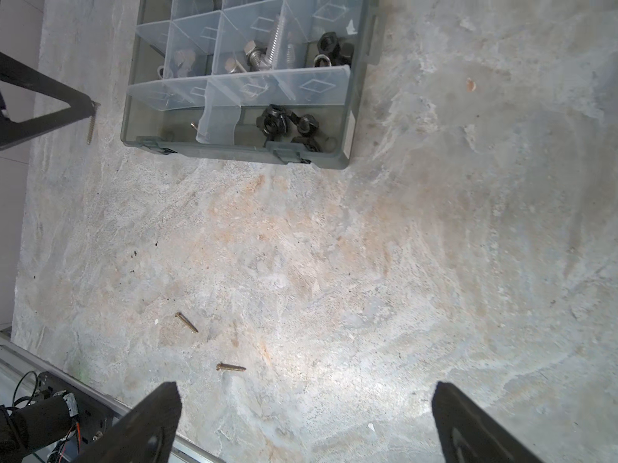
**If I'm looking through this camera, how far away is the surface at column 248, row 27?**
Approximately 0.291 m

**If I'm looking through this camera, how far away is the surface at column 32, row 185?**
Approximately 0.526 m

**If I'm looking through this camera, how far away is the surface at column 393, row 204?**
Approximately 0.251 m

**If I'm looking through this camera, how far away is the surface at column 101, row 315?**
Approximately 0.409 m

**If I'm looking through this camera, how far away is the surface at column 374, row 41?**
Approximately 0.272 m

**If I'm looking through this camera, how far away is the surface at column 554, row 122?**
Approximately 0.211 m

